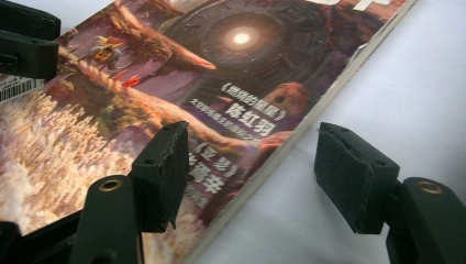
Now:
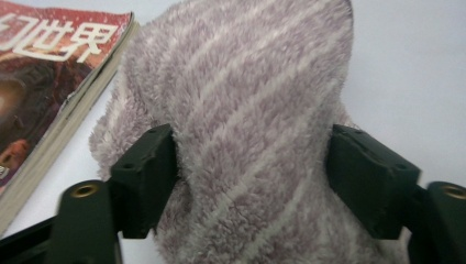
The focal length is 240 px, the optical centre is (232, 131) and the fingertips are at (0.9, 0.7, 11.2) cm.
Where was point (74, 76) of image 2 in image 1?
[356, 24]
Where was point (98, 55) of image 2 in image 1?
[386, 6]
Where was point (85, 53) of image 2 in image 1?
[364, 1]
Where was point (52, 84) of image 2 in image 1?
[323, 28]
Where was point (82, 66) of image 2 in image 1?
[365, 15]
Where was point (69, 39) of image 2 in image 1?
out of view
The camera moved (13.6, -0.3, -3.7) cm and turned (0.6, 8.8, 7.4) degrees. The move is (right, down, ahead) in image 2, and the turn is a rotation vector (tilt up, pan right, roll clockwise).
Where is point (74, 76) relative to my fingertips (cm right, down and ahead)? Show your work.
Match in image 1: (356, 24)
Lens distortion: small
Corrected for the turn = (356, 24) rotated by (-0.6, -8.8, -7.4) degrees = (299, 21)
Parallax in x = 299 − 74 = 225 px
Pixels from centre = 299 − 232 = 67 px
Depth = (focal length × move right − pixels from centre × move ahead) ÷ parallax = (240 × 13.6 − 67 × (-3.7)) ÷ 225 = (3264 − (-247.9)) ÷ 225 = 3511.9 ÷ 225 = 15.6 cm
Right of the camera = (x − centre x) × depth ÷ focal length = (74 − 232) × 15.6 ÷ 240 = -10.3 cm
Down from the camera = (y − centre y) × depth ÷ focal length = (76 − 131) × 15.6 ÷ 240 = -3.6 cm
From the fingertips = (right, down, depth) − fingertips = (-10.3, -3.6, 15.6) − (0.9, 0.7, 11.2) = (-11.2, -4.3, 4.4) cm
Between the fingers? no
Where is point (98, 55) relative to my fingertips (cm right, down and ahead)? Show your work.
Match in image 1: (386, 6)
Lens distortion: small
Corrected for the turn = (386, 6) rotated by (-0.6, -8.8, -7.4) degrees = (322, 3)
Parallax in x = 322 − 98 = 224 px
Pixels from centre = 322 − 232 = 90 px
Depth = (focal length × move right − pixels from centre × move ahead) ÷ parallax = (240 × 13.6 − 90 × (-3.7)) ÷ 224 = (3264 − (-333)) ÷ 224 = 3597 ÷ 224 = 16.1 cm
Right of the camera = (x − centre x) × depth ÷ focal length = (98 − 232) × 16.1 ÷ 240 = -9.0 cm
Down from the camera = (y − centre y) × depth ÷ focal length = (55 − 131) × 16.1 ÷ 240 = -5.1 cm
From the fingertips = (right, down, depth) − fingertips = (-9.0, -5.1, 16.1) − (0.9, 0.7, 11.2) = (-9.9, -5.8, 4.9) cm
Between the fingers? no
